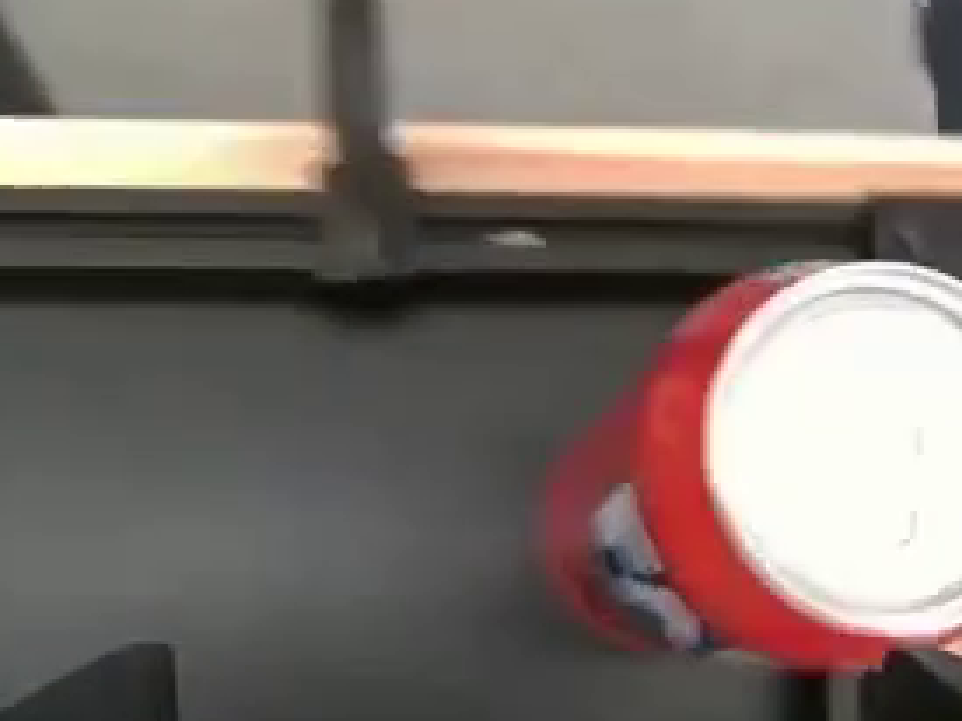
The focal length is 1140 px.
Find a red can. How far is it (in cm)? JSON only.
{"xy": [823, 470], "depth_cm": 15.7}
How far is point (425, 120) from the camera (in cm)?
29.5
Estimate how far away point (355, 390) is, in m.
0.281
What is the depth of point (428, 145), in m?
0.282
